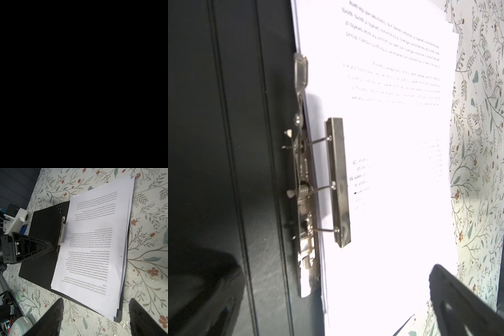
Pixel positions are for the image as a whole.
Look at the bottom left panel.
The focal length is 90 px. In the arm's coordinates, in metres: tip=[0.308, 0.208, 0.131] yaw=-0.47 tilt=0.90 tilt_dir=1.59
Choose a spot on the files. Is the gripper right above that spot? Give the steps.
Files: pixel (98, 240)
Going straight down, the gripper lands at: (125, 291)
Offset right in the picture ≈ -0.059 m
Offset up in the picture ≈ 0.114 m
Picture right, in the arm's axes = (cos(yaw), sin(yaw)) = (cos(-0.47), sin(-0.47)) = (0.892, -0.453)
Picture up, in the arm's axes = (-sin(yaw), cos(yaw)) = (0.453, 0.892)
Move = offset right · picture right + offset up · picture up = -0.059 · (0.892, -0.453) + 0.114 · (0.453, 0.892) = (-0.001, 0.128) m
New position = tip + move = (0.308, 0.208) + (-0.001, 0.128) = (0.307, 0.336) m
Length of the move = √((-0.001)² + 0.128²) = 0.128 m
Lined up (within 0.02 m)? 0.128 ≥ 0.02, so no
